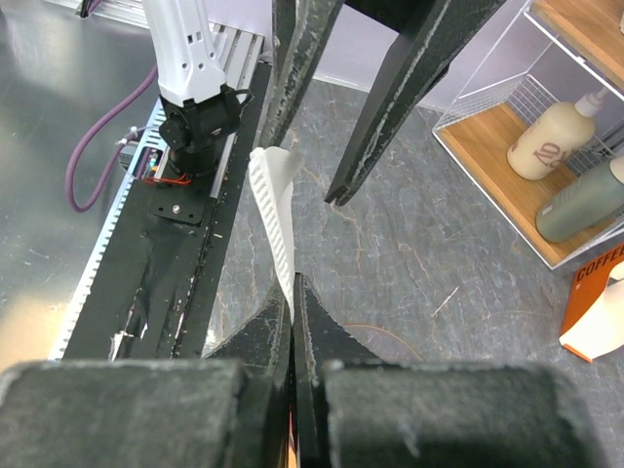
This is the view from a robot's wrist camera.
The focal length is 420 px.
> Give me the range from the camera to the surface at (163,252). A rough figure will do.
529 mm
> Tell me the distance between the surface at (265,326) and the surface at (163,252). A rough figure will do.
468 mm
> How far does the surface at (228,289) lie from the point of view of this shot? A rough figure will do.
531 mm
> How far is it from the surface at (24,155) over to the surface at (9,65)? A rough figure will do.
172 mm
> Could you estimate how far the surface at (24,155) is from the camera? A rough figure will do.
546 mm
> Not the pixel distance, the real one: how far is the surface at (184,117) from the surface at (228,289)? A rough figure will do.
214 mm
